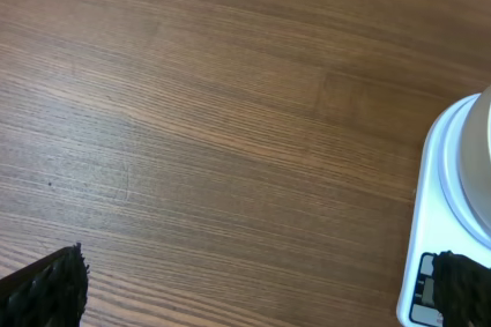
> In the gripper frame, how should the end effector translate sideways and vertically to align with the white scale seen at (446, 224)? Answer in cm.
Right 14.7 centimeters, then down 12.7 centimeters
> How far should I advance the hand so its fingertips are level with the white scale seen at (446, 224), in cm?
17.5 centimeters
